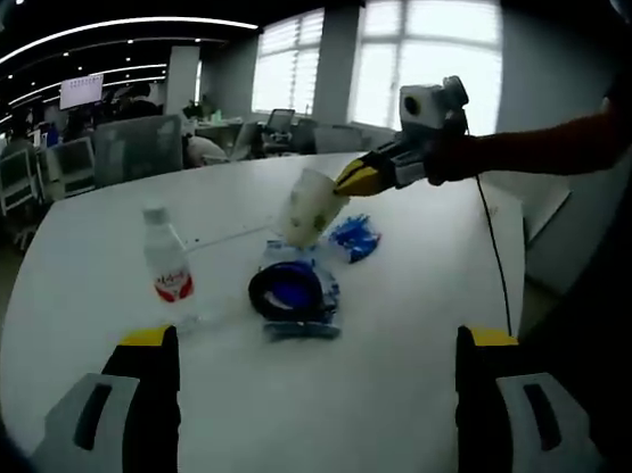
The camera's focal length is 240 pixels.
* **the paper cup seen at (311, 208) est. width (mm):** 56
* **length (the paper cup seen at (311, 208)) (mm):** 84
